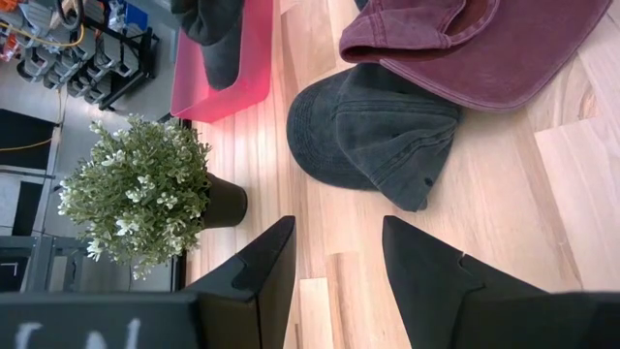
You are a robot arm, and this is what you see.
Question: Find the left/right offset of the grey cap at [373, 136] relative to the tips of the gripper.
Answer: 49mm to the right, roughly.

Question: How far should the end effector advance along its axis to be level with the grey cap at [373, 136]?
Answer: 209mm ahead.

